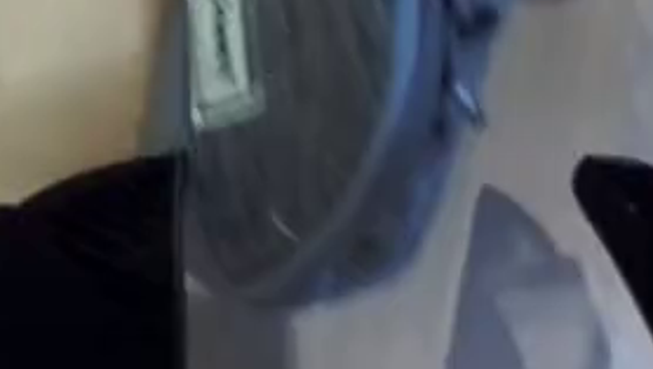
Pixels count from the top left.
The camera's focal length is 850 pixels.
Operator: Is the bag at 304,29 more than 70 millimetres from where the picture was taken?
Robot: yes
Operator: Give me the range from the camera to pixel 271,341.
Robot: around 228 millimetres
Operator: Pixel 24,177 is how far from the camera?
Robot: around 215 millimetres
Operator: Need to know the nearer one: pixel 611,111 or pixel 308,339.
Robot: pixel 308,339
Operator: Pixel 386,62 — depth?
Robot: around 170 millimetres
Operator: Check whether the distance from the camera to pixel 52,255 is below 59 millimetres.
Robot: no
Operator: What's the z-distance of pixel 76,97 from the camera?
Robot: around 224 millimetres
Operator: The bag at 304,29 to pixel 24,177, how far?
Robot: around 87 millimetres
